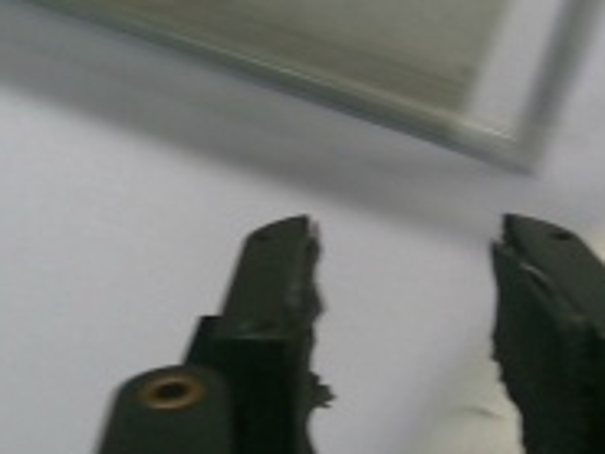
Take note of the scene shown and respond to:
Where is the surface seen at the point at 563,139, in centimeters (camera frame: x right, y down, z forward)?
(10.0, -3.3, 26.7)

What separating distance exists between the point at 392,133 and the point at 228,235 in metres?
0.074

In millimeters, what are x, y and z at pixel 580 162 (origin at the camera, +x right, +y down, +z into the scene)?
(104, -24, 261)

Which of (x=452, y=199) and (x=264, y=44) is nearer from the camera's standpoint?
(x=452, y=199)

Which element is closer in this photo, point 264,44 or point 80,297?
point 80,297

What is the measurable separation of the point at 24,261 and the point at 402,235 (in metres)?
0.133

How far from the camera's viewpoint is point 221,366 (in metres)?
0.077

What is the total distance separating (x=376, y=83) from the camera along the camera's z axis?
0.914ft

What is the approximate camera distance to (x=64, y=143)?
279mm

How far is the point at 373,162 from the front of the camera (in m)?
0.267

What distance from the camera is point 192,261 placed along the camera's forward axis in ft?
0.827

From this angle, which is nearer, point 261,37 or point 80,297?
point 80,297

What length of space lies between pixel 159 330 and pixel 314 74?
0.114m

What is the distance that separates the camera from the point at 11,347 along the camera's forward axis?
24.1 cm

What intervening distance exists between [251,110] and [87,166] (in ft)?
0.215

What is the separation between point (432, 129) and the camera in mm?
268

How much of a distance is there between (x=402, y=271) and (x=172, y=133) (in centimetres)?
10.4

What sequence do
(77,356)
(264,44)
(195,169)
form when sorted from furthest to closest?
1. (264,44)
2. (195,169)
3. (77,356)

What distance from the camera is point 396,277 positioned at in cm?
24.4

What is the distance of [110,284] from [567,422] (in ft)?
0.649

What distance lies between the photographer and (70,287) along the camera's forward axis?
0.820 feet

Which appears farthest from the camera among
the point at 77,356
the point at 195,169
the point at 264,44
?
the point at 264,44

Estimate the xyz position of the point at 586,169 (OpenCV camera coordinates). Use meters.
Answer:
(0.106, -0.021, 0.260)
